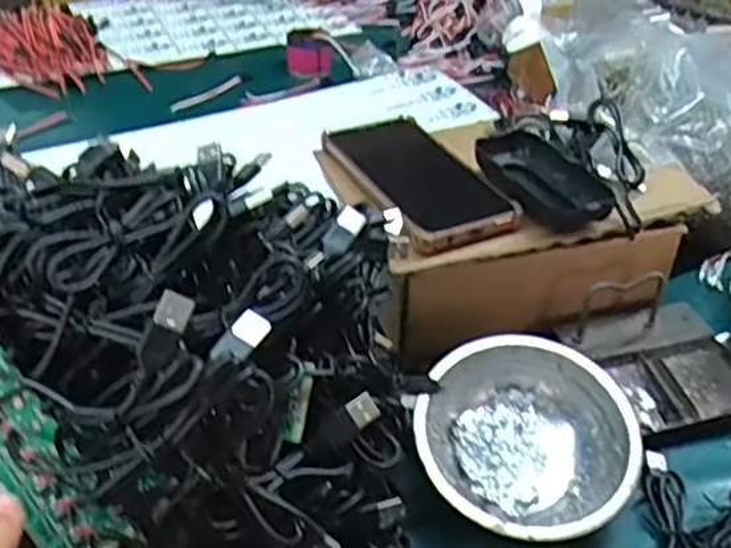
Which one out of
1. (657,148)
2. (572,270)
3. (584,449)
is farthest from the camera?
(657,148)

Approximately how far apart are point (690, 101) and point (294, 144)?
1.427ft

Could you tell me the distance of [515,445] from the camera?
46.8 centimetres

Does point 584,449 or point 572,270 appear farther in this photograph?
point 572,270

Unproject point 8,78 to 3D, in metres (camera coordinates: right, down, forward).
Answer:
(-0.412, -0.225, 0.891)

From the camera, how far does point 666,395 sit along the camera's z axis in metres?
0.507

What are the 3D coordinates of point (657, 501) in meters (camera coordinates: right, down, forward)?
(0.171, 0.133, 0.443)

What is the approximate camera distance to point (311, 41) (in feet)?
3.041

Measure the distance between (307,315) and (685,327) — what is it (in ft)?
1.010

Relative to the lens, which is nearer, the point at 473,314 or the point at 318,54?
the point at 473,314

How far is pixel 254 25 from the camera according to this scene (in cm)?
104.9

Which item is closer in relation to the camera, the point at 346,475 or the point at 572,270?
the point at 346,475

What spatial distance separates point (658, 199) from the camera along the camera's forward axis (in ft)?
1.782

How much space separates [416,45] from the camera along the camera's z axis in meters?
1.010

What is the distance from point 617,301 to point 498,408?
0.447ft

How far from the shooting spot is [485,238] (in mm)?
501

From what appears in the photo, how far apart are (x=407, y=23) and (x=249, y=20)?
0.218 m

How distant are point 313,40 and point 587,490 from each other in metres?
0.659

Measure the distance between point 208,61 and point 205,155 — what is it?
61.5 cm

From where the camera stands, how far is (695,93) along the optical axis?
604 millimetres

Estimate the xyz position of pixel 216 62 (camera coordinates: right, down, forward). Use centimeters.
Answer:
(-18.7, -26.5, 96.4)

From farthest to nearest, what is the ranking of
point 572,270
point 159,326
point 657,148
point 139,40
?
1. point 139,40
2. point 657,148
3. point 572,270
4. point 159,326

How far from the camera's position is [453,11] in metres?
1.075
